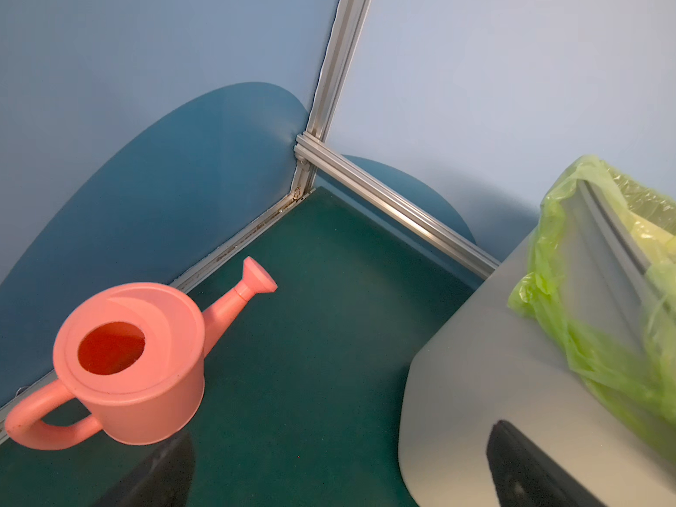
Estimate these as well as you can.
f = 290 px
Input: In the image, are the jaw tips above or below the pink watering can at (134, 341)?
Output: Below.
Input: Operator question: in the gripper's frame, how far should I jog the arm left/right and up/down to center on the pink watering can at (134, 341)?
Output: Left by 16.0 centimetres, then down by 6.4 centimetres.
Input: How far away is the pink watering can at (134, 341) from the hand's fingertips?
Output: 21.5 centimetres.
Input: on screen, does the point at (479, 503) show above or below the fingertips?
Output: Below.
